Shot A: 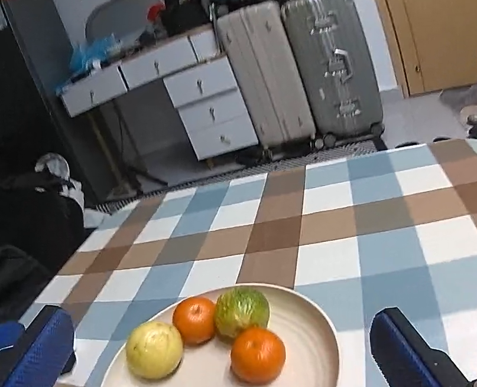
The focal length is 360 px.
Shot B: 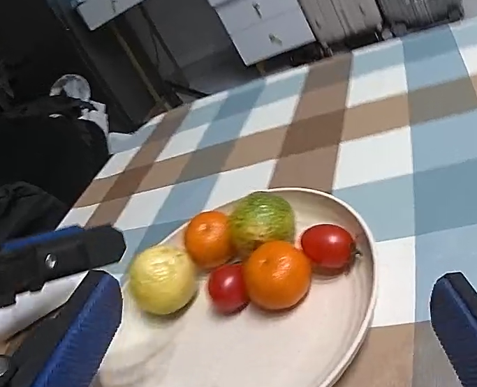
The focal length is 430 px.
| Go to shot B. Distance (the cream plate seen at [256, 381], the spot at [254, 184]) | 0.236 m |
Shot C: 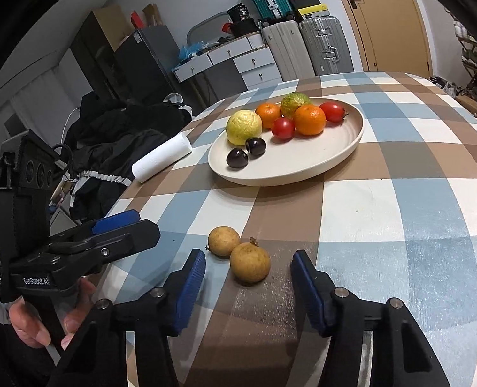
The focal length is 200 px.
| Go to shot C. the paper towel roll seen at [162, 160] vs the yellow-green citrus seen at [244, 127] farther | the paper towel roll |
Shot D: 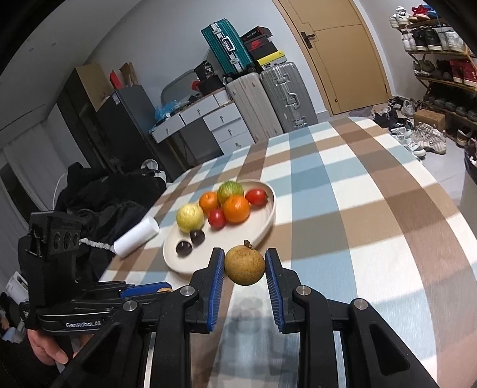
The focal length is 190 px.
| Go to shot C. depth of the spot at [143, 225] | 0.108 m |
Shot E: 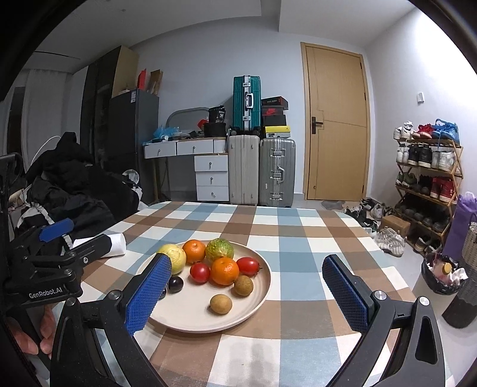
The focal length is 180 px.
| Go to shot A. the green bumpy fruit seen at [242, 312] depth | 0.306 m |
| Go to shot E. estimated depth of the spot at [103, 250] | 0.291 m |
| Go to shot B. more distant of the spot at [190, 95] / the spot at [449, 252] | the spot at [190, 95] |
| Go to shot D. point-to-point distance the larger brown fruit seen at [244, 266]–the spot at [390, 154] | 0.359 m |
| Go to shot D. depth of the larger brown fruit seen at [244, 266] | 0.122 m |
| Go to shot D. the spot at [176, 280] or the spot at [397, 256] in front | the spot at [397, 256] |
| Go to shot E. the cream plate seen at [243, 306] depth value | 0.235 m |
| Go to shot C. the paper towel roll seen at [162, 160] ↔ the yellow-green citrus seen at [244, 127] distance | 0.201 m |
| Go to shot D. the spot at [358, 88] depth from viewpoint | 1.971 m |
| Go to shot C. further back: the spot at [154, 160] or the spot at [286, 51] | the spot at [286, 51] |
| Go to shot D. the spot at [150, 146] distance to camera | 2.238 m |
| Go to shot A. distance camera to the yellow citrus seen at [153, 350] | 0.299 m |
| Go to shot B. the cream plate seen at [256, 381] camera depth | 0.260 m |
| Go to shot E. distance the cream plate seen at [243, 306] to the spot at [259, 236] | 0.239 m |
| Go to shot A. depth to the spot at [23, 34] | 1.935 m |
